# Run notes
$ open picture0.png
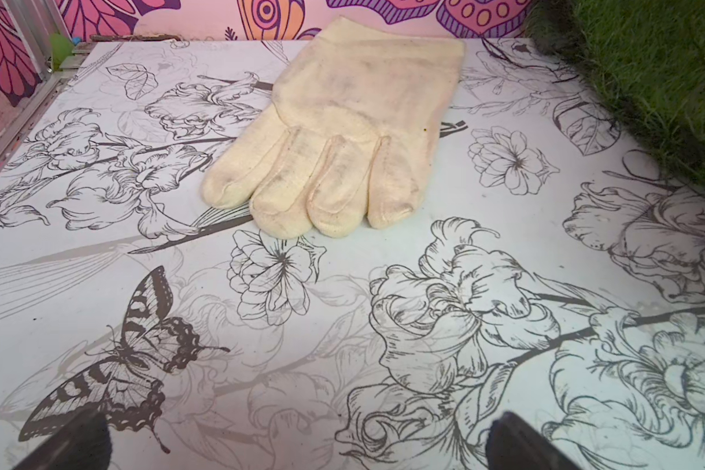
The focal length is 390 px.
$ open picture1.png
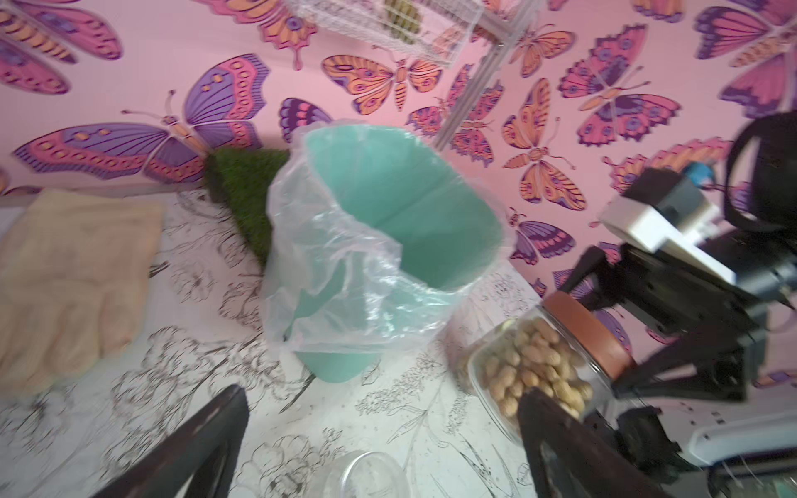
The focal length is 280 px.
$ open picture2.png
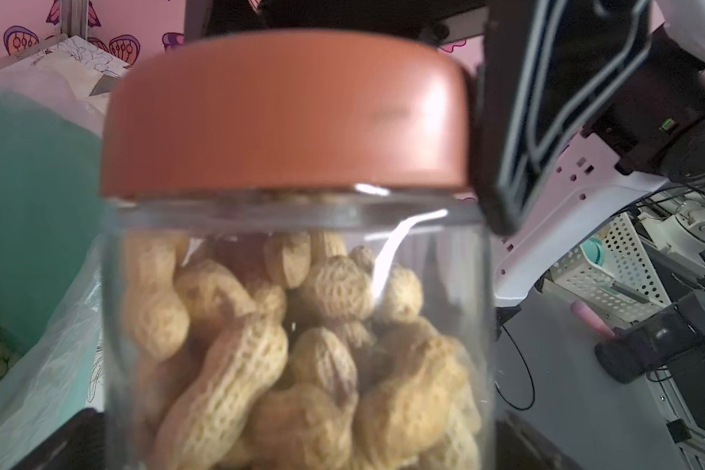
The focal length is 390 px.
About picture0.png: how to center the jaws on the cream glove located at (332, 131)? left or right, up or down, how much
Right by 2.4 cm, up by 1.0 cm
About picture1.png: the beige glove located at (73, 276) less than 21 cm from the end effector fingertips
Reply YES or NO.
NO
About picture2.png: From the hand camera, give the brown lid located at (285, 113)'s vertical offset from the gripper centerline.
Up by 7.4 cm
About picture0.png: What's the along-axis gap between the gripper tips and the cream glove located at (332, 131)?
21.3 cm
